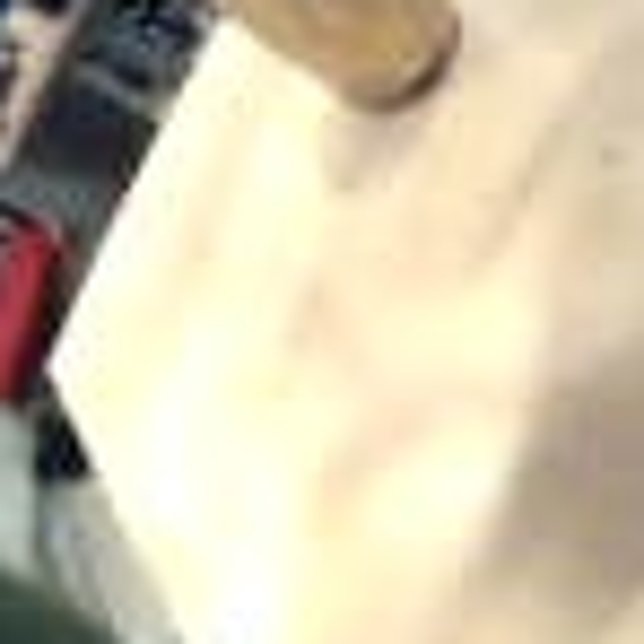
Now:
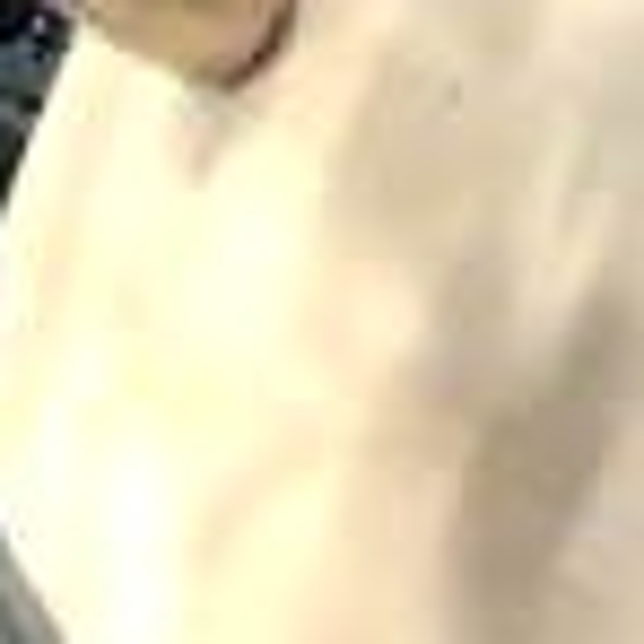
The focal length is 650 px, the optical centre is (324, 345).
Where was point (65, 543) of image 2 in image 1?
[166, 505]
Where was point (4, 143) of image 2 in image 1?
[108, 112]
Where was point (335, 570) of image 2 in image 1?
[437, 556]
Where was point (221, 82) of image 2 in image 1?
[376, 103]
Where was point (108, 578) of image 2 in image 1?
[209, 542]
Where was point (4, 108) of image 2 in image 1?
[101, 75]
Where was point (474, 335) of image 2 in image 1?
[587, 368]
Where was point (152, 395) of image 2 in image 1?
[273, 381]
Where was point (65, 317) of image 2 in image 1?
[187, 297]
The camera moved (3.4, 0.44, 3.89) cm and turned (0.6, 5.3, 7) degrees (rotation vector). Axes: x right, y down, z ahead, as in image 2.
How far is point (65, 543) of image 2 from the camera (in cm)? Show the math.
In image 1: (166, 505)
Lens distortion: too large to triangulate
Depth by eye ≈ 43.0 cm
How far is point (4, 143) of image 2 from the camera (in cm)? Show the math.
In image 1: (108, 112)
Lens distortion: too large to triangulate
Depth by eye ≈ 228.5 cm
